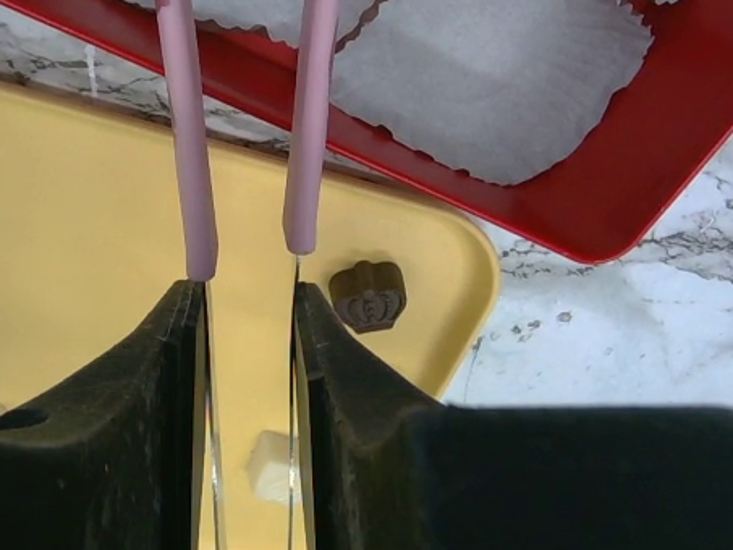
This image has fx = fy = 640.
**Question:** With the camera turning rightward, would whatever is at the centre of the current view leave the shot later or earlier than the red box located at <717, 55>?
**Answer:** earlier

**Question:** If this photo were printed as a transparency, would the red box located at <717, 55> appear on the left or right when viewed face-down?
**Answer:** left

